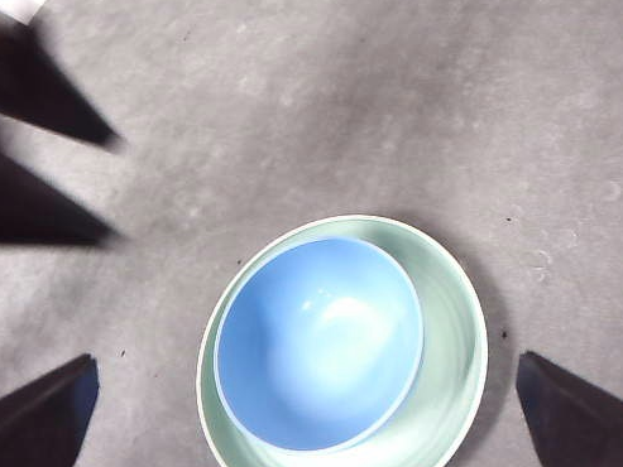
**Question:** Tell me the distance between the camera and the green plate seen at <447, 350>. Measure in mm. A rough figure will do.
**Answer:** Approximately 363 millimeters.

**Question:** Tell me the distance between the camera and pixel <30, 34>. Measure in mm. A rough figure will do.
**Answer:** Approximately 263 millimeters.

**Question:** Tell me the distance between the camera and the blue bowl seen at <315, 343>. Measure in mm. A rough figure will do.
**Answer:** Approximately 399 millimeters.

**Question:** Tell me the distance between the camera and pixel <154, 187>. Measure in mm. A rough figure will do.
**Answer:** Approximately 549 millimeters.

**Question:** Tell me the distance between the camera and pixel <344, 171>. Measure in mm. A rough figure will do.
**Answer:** Approximately 467 millimeters.

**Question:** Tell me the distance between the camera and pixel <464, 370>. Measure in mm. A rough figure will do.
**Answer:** Approximately 349 millimeters.

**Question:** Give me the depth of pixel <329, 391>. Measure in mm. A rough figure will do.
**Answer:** Approximately 377 millimeters.

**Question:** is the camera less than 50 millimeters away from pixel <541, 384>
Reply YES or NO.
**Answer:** NO.

